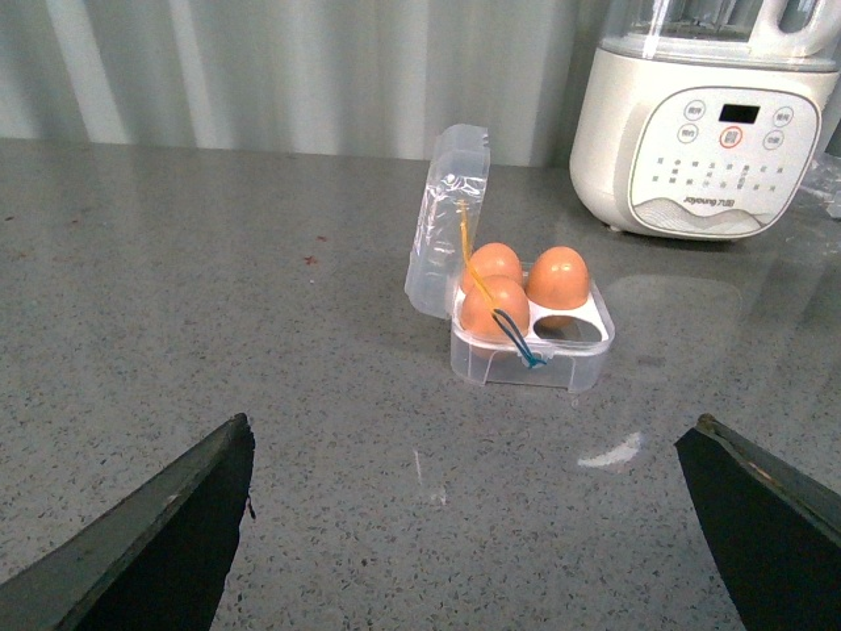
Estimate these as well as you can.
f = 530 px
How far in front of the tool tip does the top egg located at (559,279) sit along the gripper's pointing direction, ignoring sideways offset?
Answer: 22.8 centimetres
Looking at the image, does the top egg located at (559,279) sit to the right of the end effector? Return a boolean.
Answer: true
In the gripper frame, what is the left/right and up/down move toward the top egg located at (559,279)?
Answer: right 8.1 centimetres; down 7.4 centimetres
